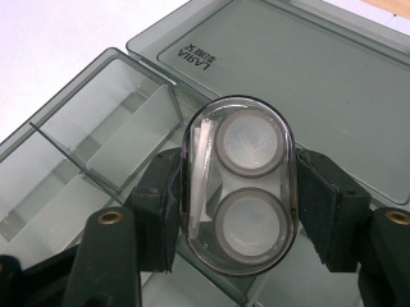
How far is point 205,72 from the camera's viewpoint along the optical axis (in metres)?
0.197

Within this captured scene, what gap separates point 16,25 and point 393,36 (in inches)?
11.97

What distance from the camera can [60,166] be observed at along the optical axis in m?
0.186

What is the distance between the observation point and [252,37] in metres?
0.209

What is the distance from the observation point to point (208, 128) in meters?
0.088

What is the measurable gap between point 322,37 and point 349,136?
83mm

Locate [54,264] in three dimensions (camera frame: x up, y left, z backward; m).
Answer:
(-0.025, 0.033, -0.062)

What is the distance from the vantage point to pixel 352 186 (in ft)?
0.232

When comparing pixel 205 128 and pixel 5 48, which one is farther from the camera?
pixel 5 48

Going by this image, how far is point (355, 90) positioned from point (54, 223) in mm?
195

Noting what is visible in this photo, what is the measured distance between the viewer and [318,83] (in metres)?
0.186

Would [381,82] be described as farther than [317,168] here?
Yes

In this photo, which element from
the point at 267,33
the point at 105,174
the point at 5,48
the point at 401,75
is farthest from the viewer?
the point at 5,48

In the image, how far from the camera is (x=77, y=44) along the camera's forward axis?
0.761 ft

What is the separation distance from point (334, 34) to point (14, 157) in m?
0.224

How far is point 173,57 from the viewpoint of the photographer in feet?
0.670

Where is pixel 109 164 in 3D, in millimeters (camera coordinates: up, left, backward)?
(-6, 51, -152)
